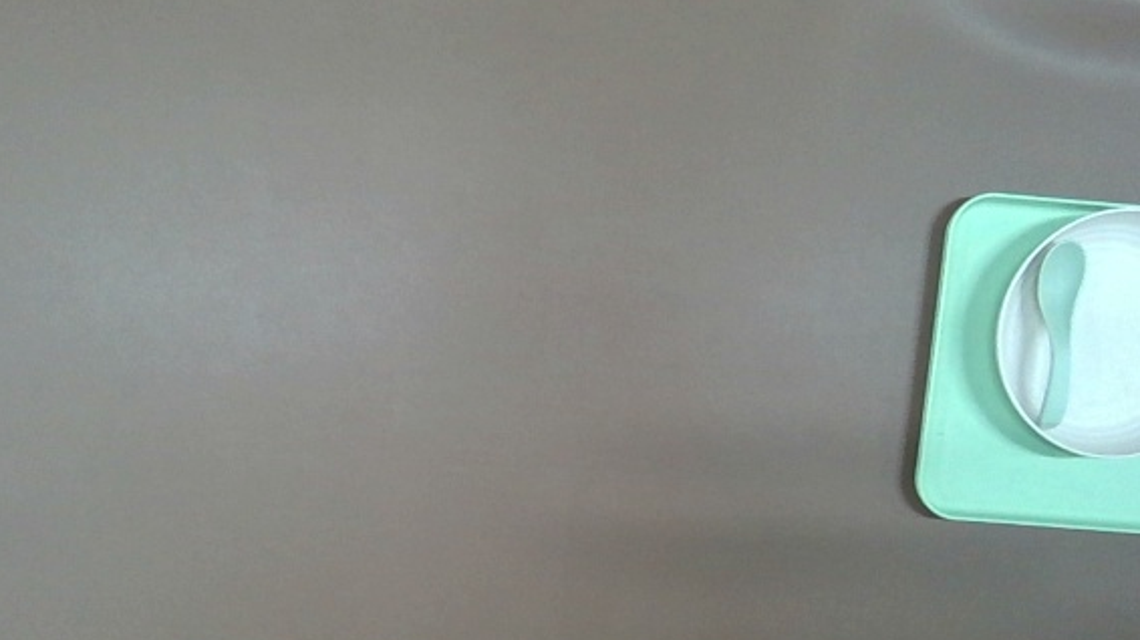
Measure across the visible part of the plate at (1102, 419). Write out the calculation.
Physical size ~ 17.8 cm
Edge pixels: (1067, 226), (1067, 449)
Size in the image = 449 - 226 = 223 px
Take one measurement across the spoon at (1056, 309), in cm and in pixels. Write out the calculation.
Physical size ~ 14.9 cm
Edge pixels: (1041, 427), (1065, 241)
Size in the image = sqrt((1065 - 1041)**2 + (427 - 241)**2) = 188 px
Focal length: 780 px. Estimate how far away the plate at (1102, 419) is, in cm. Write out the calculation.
Distance from the camera = focal length * physical size / size in the image = 780 * 17.8 / 223 = 62.3 cm
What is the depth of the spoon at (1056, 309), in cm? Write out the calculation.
Distance from the camera = focal length * physical size / size in the image = 780 * 14.9 / 188 = 61.8 cm
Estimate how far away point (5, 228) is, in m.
0.622
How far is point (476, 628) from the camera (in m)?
0.654
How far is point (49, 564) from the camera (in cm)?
64.5
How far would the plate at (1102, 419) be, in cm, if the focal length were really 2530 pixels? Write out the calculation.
Distance from the camera = focal length * physical size / size in the image = 2530 * 17.8 / 223 = 201.9 cm
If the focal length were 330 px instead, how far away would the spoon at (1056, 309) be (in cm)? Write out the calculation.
Distance from the camera = focal length * physical size / size in the image = 330 * 14.9 / 188 = 26.2 cm
